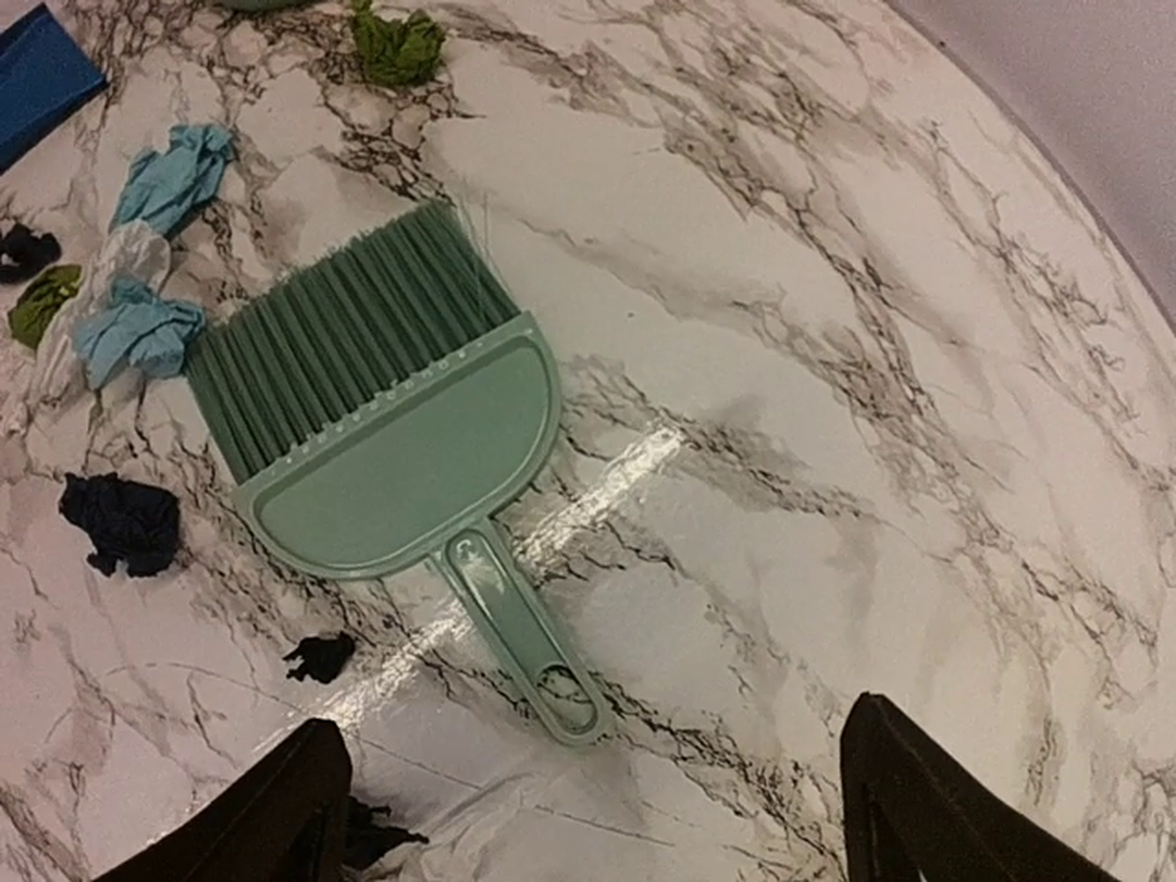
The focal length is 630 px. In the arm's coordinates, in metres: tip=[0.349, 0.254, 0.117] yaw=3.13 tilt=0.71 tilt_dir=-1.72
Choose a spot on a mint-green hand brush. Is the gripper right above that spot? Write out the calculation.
Mint-green hand brush: pixel (377, 395)
Going straight down, the gripper lands at: (540, 677)
Error right in the image ~ -0.055 m
Error up in the image ~ 0.092 m
Image right, in the arm's axes = (cos(yaw), sin(yaw)) = (cos(3.13), sin(3.13)) = (-1.000, 0.012)
Image up, in the arm's axes = (-sin(yaw), cos(yaw)) = (-0.012, -1.000)
Move = error right * image right + error up * image up = -0.055 * (-1.000, 0.012) + 0.092 * (-0.012, -1.000) = (0.054, -0.093) m
New position = tip + move = (0.349, 0.254) + (0.054, -0.093) = (0.403, 0.161) m
Distance to move = sqrt(0.054**2 + (-0.093)**2) = 0.108 m
Lined up (within 0.02 m)? 0.108 >= 0.02, so no
